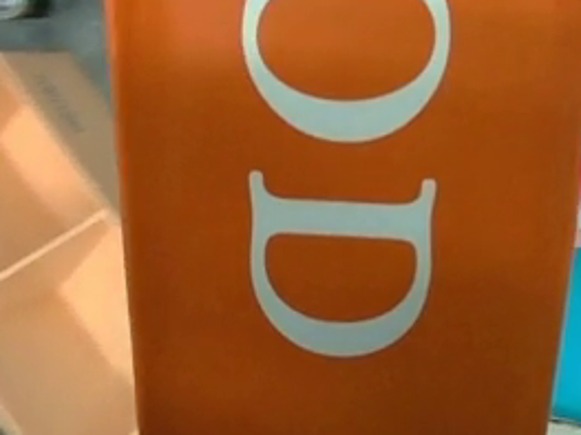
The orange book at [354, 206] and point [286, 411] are 2 cm apart.
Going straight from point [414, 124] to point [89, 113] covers 35 cm.
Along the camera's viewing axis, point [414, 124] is 8 cm out.
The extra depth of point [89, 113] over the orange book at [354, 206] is 33 cm.
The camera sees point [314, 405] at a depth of 9 cm.
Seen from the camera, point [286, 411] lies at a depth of 9 cm.
